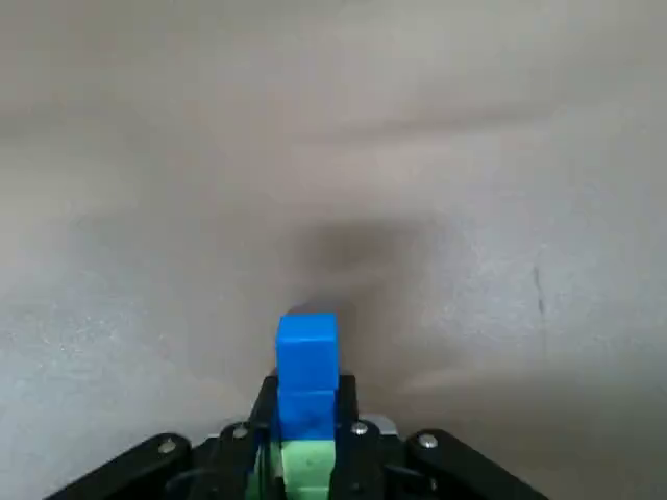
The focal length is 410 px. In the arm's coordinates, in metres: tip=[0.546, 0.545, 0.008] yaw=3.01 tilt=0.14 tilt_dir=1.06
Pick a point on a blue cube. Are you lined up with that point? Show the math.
Blue cube: at (306, 339)
Where the gripper would land: (312, 393)
Error right in the image ≈ 0.001 m
Error up in the image ≈ 0.032 m
Image right, in the arm's axes = (cos(yaw), sin(yaw)) = (cos(3.01), sin(3.01)) = (-0.991, 0.131)
Image up, in the arm's axes = (-sin(yaw), cos(yaw)) = (-0.131, -0.991)
Move = error right · image right + error up · image up = 0.001 · (-0.991, 0.131) + 0.032 · (-0.131, -0.991) = (-0.005, -0.032) m
New position = tip + move = (0.546, 0.545) + (-0.005, -0.032) = (0.541, 0.513) m
Distance to move = √((-0.005)² + (-0.032)²) = 0.032 m
Lined up (within 0.02 m)? 0.032 ≥ 0.02, so no
